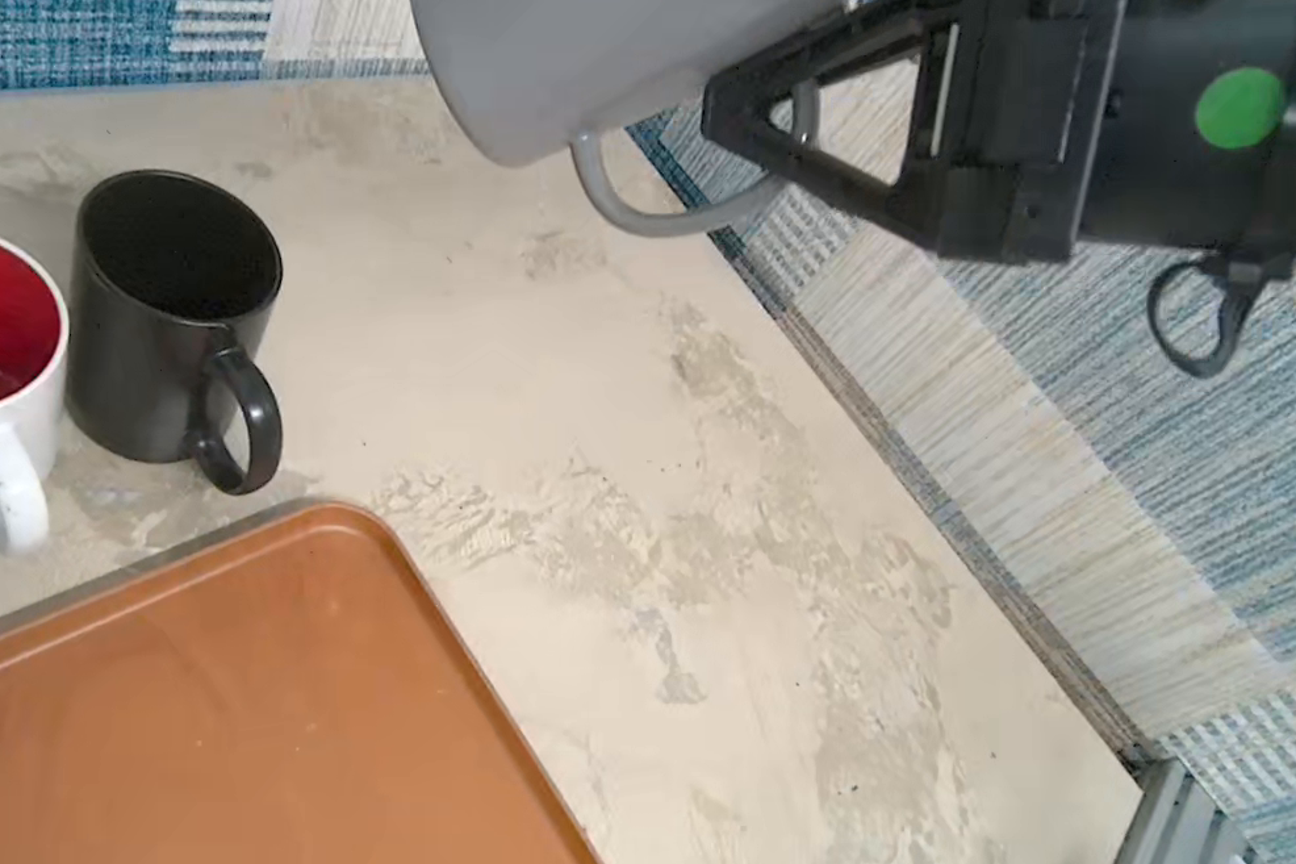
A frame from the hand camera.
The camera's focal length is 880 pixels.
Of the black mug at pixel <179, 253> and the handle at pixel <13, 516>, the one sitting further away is the black mug.
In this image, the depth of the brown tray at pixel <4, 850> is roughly 31 centimetres.
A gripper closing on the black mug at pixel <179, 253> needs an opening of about 7 centimetres.
